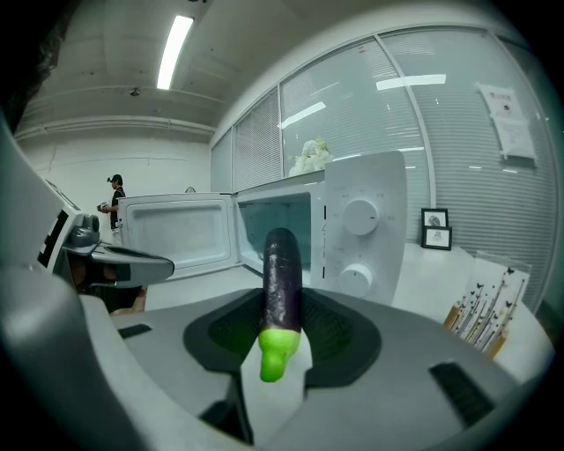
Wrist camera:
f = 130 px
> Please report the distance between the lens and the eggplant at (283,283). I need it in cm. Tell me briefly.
The depth of the eggplant at (283,283) is 10.3 centimeters.
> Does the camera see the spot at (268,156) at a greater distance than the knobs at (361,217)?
yes
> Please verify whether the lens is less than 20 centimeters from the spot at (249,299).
yes
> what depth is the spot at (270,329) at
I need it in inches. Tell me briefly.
From the viewpoint of this photo, the spot at (270,329) is 3.3 inches away.
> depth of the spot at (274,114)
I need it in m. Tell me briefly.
In camera coordinates, the spot at (274,114) has a depth of 1.193 meters.
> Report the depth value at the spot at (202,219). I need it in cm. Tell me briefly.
The range from the camera to the spot at (202,219) is 37.0 centimeters.
